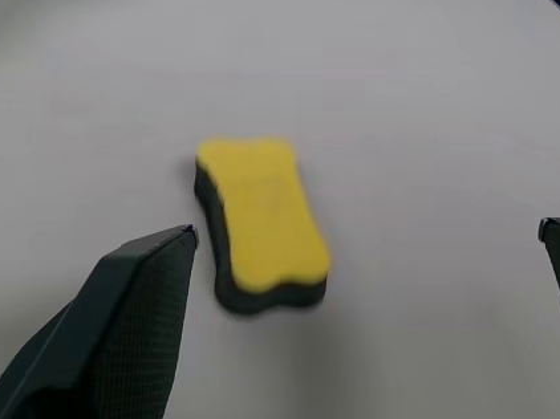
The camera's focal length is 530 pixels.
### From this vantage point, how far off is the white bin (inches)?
I can't see the white bin here.

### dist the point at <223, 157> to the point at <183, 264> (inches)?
Around 3.8 inches

